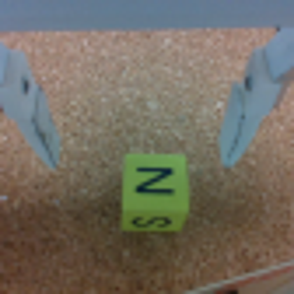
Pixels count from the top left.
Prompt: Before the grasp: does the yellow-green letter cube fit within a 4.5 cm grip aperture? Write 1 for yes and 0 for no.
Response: 1

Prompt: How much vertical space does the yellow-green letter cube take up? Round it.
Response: 3 cm

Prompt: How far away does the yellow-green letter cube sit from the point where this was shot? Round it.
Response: 19 cm

